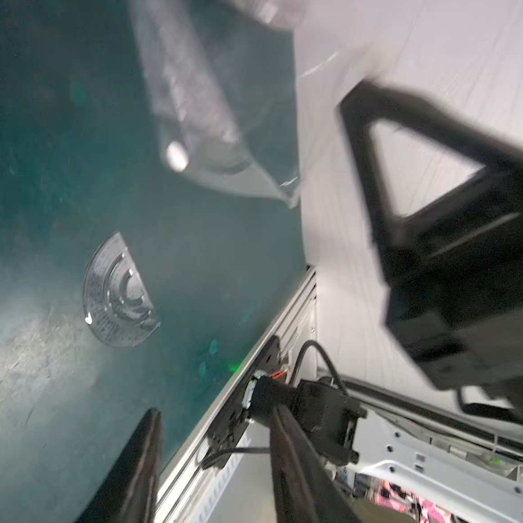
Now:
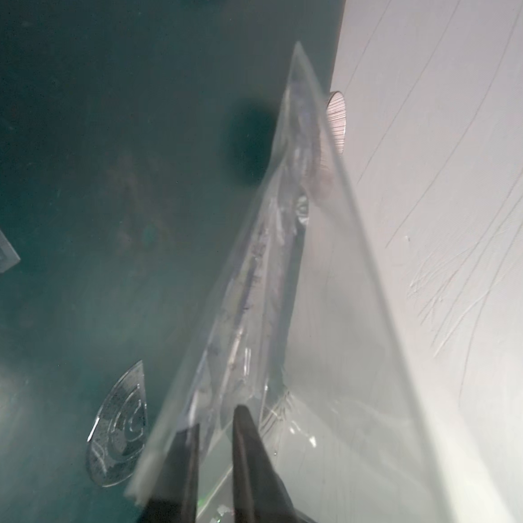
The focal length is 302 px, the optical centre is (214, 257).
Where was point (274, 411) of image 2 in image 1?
[302, 292]
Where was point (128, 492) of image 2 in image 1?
[148, 357]
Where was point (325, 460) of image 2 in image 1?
[363, 327]
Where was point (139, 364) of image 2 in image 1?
[117, 235]
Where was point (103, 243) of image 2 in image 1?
[21, 99]
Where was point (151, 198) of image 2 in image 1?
[65, 45]
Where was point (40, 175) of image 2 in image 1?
out of view
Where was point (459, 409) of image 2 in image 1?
hidden
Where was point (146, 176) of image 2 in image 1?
[49, 18]
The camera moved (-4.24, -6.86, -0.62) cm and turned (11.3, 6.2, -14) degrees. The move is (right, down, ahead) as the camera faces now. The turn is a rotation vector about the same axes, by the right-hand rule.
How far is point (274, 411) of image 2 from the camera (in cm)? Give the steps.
Same point in image 1: (302, 292)
Lens distortion: small, but non-square pixels can throw off triangulation
Estimated depth ≈ 59.4 cm
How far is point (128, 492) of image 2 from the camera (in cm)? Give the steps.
Same point in image 1: (148, 357)
Lens distortion: small, but non-square pixels can throw off triangulation
Estimated depth ≈ 25.4 cm
